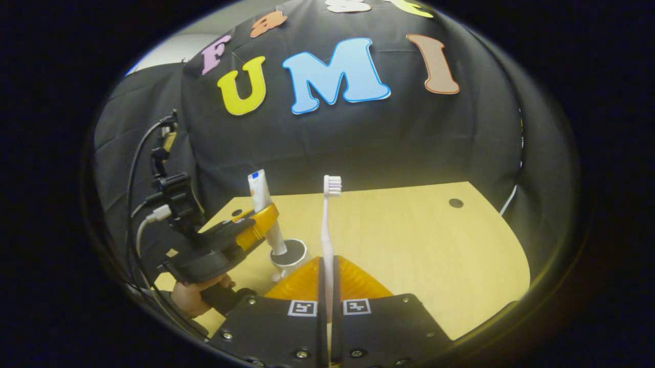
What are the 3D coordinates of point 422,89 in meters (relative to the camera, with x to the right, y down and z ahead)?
(0.315, -0.376, 0.381)

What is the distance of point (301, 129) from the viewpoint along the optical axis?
0.598 metres

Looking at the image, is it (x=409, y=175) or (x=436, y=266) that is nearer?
(x=436, y=266)

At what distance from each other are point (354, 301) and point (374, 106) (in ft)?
1.859

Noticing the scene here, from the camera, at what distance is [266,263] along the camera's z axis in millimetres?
379

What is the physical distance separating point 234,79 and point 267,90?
9.16 inches

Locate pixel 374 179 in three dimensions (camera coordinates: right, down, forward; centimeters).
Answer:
(18.2, -4.4, 62.8)

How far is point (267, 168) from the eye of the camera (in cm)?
73.6

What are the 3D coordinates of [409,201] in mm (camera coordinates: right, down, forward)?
(285, 48, 524)

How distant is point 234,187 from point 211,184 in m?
0.225

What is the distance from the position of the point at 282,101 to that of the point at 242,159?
1.265 feet

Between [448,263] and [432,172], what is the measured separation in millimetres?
413

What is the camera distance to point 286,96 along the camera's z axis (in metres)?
0.545

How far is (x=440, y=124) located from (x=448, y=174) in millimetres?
228

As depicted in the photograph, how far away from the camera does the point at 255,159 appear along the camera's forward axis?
2.376 ft

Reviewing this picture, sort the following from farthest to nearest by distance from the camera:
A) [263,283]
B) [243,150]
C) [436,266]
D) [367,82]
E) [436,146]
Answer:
[243,150] > [436,146] > [367,82] > [263,283] > [436,266]

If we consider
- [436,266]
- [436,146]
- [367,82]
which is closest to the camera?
[436,266]

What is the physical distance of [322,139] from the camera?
59.5cm

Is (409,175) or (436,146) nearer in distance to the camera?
(436,146)

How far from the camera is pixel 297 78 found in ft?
1.606

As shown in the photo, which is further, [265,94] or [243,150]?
[243,150]

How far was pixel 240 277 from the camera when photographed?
13.23 inches

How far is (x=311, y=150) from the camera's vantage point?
2.075 feet
